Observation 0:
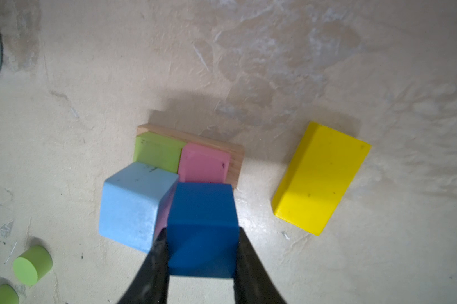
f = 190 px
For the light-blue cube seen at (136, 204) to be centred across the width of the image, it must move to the right.
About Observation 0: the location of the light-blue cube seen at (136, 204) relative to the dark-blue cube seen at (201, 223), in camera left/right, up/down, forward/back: 3.1 cm to the left, 0.4 cm up and 1.0 cm forward
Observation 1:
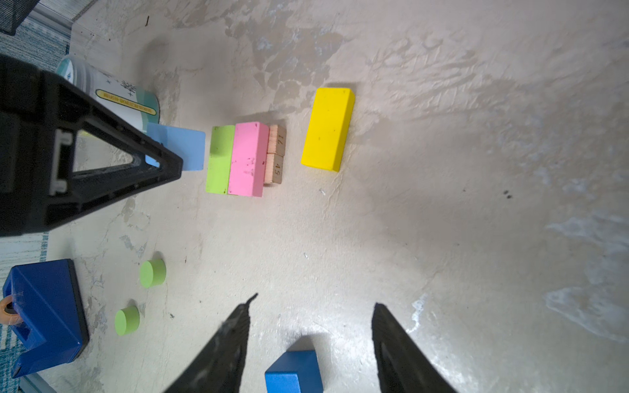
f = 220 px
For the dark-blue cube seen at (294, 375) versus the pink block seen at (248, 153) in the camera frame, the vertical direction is down.
